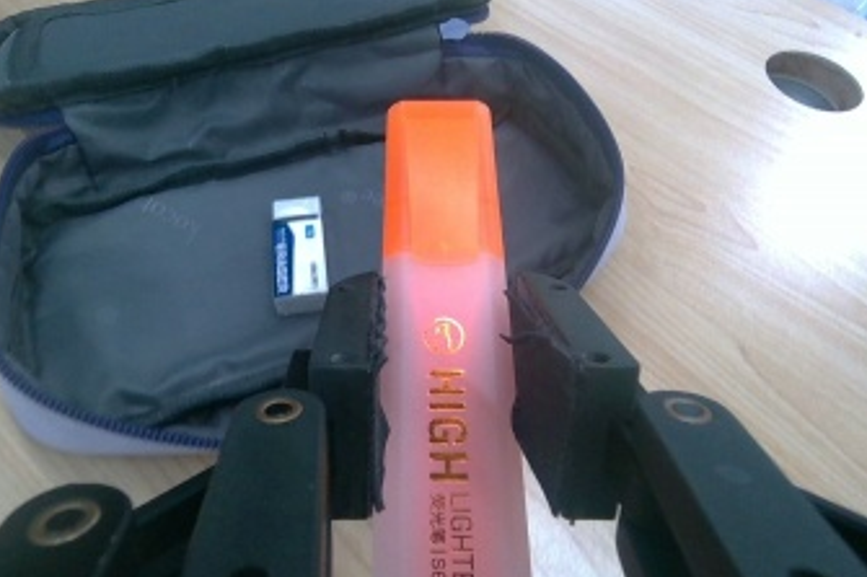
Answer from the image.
A card covers exactly one half of the image, left or right. Which half must it be if the part of the pencil case at pixel (x=172, y=298) is showing?
Options: left | right
=> right
Would you need to subtract from the pencil case at pixel (x=172, y=298)'s x-coordinate to reach the centre's x?
Options: no | yes
=> no
